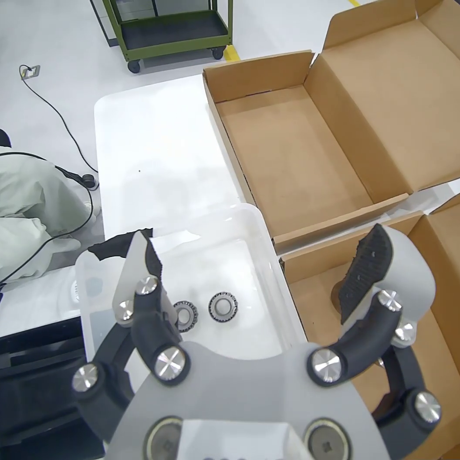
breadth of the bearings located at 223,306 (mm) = 37
